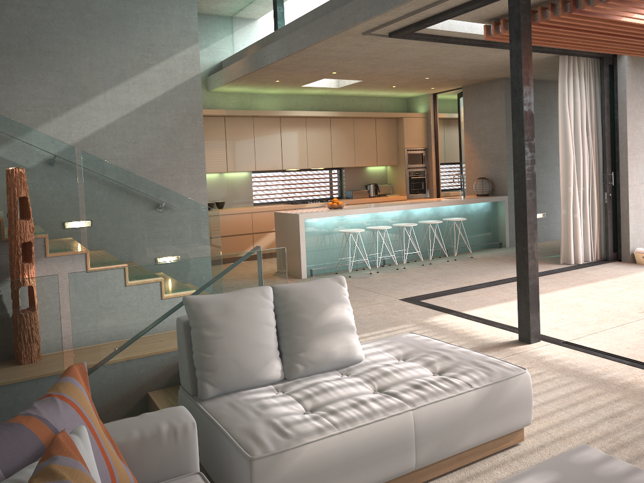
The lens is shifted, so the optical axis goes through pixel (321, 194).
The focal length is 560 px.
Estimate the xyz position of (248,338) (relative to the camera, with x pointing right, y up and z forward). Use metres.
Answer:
(-0.37, -0.72, 2.79)

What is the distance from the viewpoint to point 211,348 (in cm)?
270

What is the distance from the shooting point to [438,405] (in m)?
2.57

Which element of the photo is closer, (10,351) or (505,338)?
(10,351)

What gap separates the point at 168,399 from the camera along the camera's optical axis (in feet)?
10.9

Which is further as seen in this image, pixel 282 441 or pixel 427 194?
pixel 427 194

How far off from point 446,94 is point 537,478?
10009 millimetres

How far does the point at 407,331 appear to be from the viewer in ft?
16.4

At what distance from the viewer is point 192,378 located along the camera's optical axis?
9.15 feet

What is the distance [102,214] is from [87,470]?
13.5ft

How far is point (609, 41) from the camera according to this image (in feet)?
20.4

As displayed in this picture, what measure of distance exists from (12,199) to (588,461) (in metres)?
4.38

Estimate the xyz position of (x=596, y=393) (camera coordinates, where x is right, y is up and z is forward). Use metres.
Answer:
(1.73, -1.25, 3.50)

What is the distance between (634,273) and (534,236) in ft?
11.7

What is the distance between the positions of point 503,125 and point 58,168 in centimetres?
734

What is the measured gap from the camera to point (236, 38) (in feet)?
32.2

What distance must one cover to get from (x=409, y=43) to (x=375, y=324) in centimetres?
337

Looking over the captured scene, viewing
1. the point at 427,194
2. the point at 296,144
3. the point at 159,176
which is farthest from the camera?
the point at 427,194

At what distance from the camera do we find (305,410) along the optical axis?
2561 mm

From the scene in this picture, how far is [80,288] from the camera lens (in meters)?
3.07

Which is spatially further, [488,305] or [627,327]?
[488,305]

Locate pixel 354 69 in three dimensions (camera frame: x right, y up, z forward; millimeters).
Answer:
(478, 1848, 8195)

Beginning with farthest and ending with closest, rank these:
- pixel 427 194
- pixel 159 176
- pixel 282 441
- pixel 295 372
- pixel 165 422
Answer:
1. pixel 427 194
2. pixel 159 176
3. pixel 295 372
4. pixel 282 441
5. pixel 165 422
